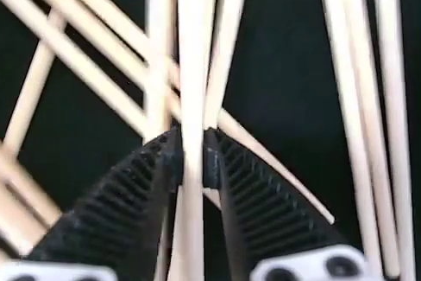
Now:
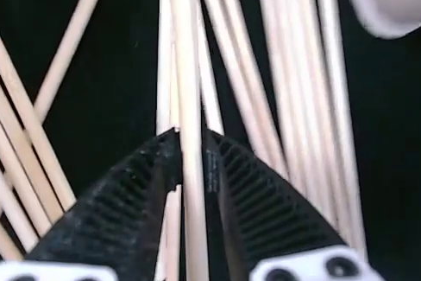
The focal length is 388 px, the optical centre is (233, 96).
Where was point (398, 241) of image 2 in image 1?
out of view
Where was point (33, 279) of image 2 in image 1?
on the gripper
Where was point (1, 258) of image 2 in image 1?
out of view
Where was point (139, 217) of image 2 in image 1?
on the gripper
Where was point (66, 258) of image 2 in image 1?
on the gripper
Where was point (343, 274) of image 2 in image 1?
on the gripper
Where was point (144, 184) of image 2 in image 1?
on the gripper
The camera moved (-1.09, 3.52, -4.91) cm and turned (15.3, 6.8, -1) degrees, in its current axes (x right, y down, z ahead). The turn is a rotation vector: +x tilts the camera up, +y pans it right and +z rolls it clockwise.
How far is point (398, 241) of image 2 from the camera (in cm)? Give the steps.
Same point in image 1: out of view, so can't triangulate
Depth by eye ~ 19.0 cm
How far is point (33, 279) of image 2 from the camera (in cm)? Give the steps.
Same point in image 1: it moves with the camera, so can't triangulate
Depth by eye ~ 7.4 cm
